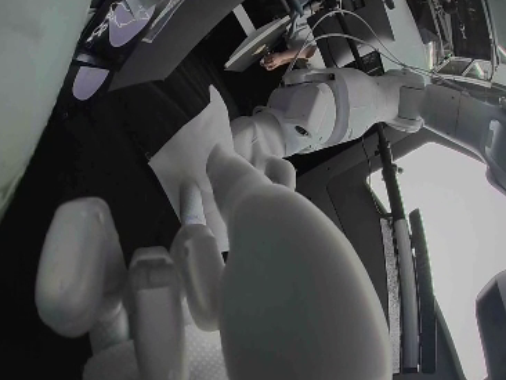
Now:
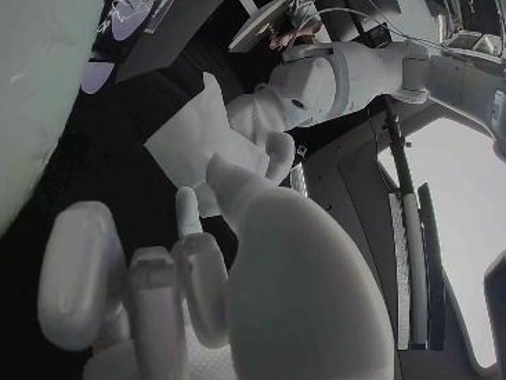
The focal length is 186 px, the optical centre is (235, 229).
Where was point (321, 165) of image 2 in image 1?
[310, 186]
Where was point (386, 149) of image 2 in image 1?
[376, 173]
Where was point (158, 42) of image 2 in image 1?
[155, 53]
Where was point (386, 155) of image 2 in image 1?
[377, 180]
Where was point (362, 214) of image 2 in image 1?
[352, 237]
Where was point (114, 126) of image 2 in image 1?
[106, 135]
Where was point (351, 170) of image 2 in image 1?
[341, 193]
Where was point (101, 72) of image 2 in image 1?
[95, 78]
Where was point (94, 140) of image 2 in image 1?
[85, 147]
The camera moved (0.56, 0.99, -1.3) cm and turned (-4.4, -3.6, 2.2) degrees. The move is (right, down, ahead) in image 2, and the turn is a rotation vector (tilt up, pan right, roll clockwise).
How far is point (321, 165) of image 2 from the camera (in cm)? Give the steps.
Match in image 1: (310, 186)
Lens distortion: too large to triangulate
Estimated depth ≈ 238.4 cm
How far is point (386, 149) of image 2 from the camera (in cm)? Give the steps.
Match in image 1: (376, 173)
Lens distortion: too large to triangulate
Estimated depth ≈ 162.4 cm
